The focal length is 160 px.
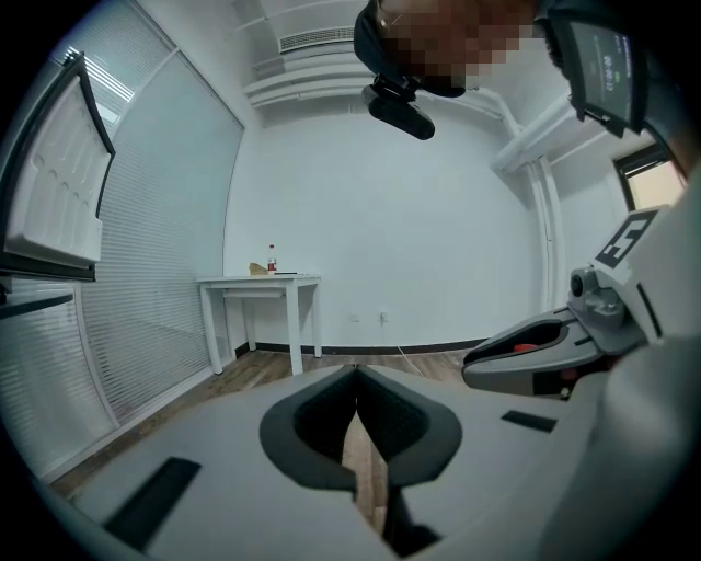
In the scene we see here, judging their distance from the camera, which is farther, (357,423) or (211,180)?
(211,180)

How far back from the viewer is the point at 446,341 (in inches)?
56.81

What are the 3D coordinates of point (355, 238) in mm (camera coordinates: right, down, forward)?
(17, -377, 1432)

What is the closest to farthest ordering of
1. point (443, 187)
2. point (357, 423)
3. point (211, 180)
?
point (357, 423)
point (211, 180)
point (443, 187)

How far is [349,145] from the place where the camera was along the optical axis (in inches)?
54.67

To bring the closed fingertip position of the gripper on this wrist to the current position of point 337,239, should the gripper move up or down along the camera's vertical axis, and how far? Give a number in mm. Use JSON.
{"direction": "up", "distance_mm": 422}

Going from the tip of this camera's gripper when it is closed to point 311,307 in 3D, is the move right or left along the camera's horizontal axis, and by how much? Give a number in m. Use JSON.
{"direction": "left", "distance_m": 0.390}

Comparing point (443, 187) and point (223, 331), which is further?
point (443, 187)

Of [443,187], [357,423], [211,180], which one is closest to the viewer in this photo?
[357,423]

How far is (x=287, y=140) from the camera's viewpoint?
4.550ft

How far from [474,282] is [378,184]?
132.2 centimetres

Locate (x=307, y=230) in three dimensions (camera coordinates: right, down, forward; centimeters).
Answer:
(-42.0, -45.7, 143.7)

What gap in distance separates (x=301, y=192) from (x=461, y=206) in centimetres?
156.5

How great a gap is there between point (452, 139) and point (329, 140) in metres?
1.377

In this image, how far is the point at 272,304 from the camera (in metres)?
1.503

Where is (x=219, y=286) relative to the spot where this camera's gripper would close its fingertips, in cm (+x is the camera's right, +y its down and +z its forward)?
(-91.7, -1.4, 83.3)

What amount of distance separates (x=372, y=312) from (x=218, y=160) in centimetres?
193.4

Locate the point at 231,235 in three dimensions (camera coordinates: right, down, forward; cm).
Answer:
(-108.8, -41.0, 125.4)

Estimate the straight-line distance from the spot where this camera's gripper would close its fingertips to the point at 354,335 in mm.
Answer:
1437

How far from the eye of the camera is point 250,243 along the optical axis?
1441 millimetres

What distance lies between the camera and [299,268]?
4.781 ft

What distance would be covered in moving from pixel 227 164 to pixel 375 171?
1389 mm

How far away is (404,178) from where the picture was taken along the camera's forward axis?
4.566 ft

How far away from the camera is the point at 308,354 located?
1.479m

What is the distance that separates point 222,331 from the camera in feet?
3.888

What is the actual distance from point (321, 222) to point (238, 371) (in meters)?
1.458
